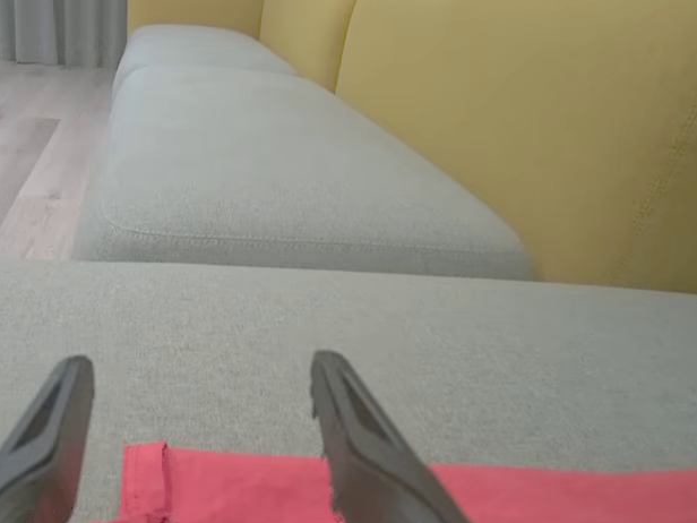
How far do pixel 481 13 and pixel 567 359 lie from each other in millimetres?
780

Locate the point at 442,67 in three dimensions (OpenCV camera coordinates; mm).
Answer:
(160, -347, 1113)

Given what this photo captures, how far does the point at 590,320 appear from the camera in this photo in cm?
48.7

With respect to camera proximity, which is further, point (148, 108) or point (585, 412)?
point (148, 108)

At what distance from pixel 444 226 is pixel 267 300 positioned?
367 millimetres

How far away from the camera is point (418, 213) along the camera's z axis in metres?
0.736

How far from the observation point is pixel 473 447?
304 mm

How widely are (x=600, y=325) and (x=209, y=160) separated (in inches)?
19.26

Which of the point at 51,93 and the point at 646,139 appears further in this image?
the point at 51,93

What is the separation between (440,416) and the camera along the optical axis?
0.322m

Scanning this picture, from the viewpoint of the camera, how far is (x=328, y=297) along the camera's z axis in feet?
1.436

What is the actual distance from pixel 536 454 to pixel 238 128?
0.725 m

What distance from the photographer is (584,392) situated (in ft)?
1.238

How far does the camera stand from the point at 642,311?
532 millimetres

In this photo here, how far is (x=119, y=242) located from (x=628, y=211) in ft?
1.888

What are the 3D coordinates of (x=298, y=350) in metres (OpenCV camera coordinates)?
(-0.031, 0.056, 0.351)

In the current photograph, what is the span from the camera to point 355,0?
1.619 m

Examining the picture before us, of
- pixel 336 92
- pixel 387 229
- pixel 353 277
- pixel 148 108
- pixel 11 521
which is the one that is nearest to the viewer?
pixel 11 521

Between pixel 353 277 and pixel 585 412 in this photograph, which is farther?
pixel 353 277

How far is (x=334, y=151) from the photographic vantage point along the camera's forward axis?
869mm

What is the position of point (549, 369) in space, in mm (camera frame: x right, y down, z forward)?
(126, 71, 394)

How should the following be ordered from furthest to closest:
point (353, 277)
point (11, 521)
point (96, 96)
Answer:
point (96, 96) > point (353, 277) > point (11, 521)

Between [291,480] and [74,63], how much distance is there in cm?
376.9
